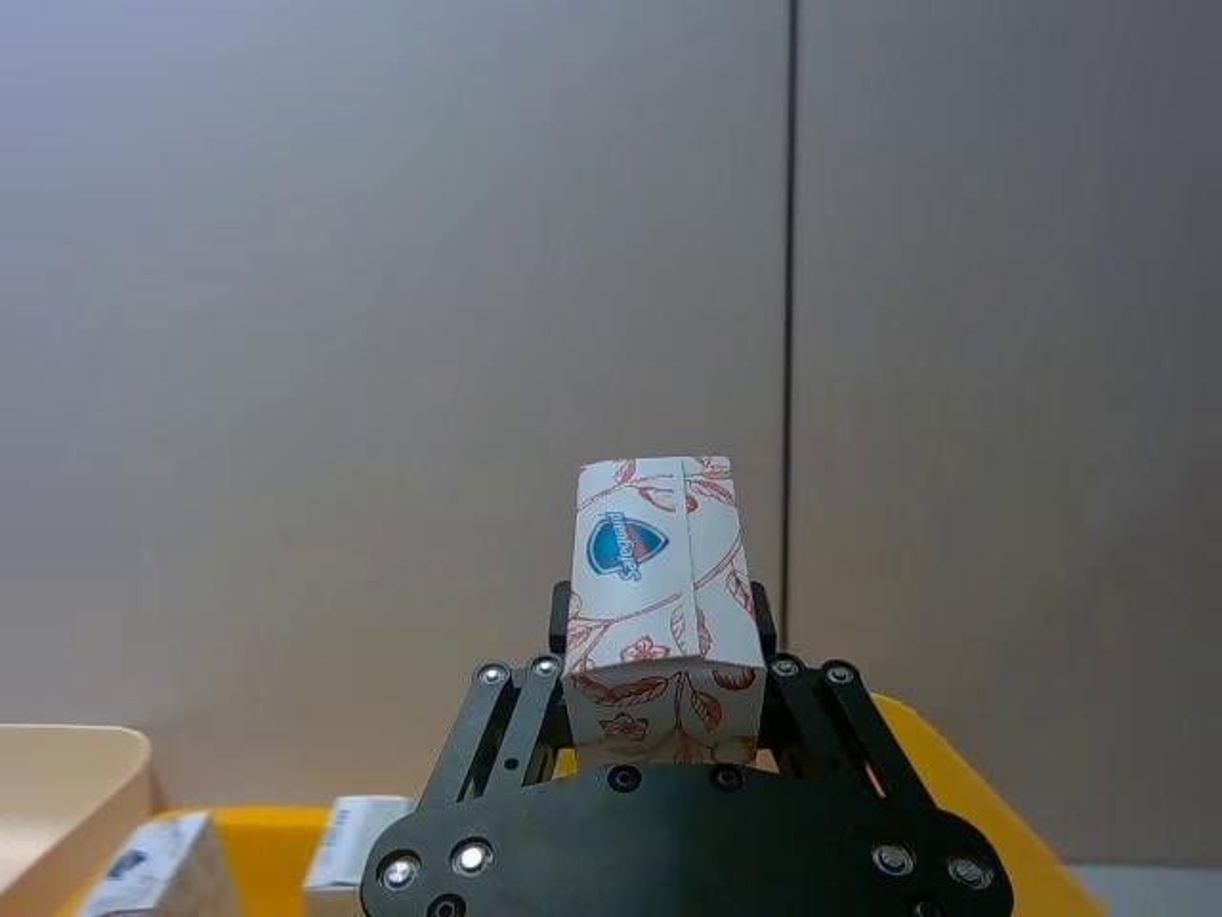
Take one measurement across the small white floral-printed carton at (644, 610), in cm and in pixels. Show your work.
Actual size ≈ 3.5 cm
Endpoints: (570, 612), (753, 608)
Size in the image = √((753 - 570)² + (612 - 608)²) = 183 px
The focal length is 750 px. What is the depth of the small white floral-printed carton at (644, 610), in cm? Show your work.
Depth = focal length · actual size / size in the image = 750 · 3.5 / 183 = 14.3 cm
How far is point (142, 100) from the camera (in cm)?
39.9
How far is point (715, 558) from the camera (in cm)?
15.0
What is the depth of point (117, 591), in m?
0.463
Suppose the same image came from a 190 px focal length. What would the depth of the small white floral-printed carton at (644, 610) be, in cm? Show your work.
Depth = focal length · actual size / size in the image = 190 · 3.5 / 183 = 3.6 cm
